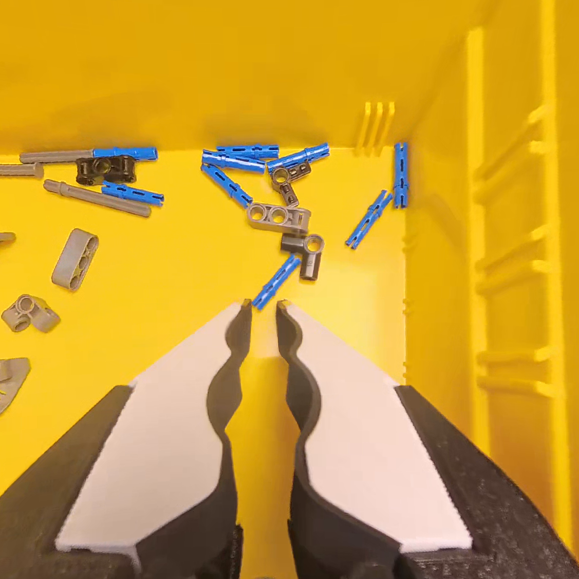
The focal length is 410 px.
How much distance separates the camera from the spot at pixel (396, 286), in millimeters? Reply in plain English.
The spot at pixel (396, 286) is at a depth of 159 mm.
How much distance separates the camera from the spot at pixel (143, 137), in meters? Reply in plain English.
In camera coordinates, the spot at pixel (143, 137) has a depth of 0.161 m.
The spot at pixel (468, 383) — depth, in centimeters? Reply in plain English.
The spot at pixel (468, 383) sits 10.6 cm from the camera.
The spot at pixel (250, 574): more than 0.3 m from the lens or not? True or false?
false
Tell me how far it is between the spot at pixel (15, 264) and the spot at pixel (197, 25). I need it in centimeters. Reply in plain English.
The straight-line distance between the spot at pixel (15, 264) and the spot at pixel (197, 25) is 11.4 cm.
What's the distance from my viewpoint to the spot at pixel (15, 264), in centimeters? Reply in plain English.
Measured from the camera, the spot at pixel (15, 264) is 16.2 cm away.
